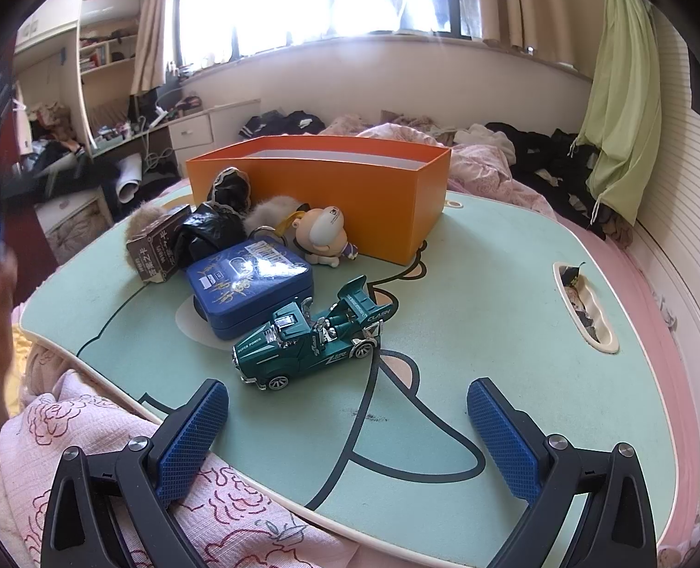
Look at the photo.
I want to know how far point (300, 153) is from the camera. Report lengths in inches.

12.6

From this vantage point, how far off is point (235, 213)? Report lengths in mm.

199

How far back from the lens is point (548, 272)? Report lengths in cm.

19.6

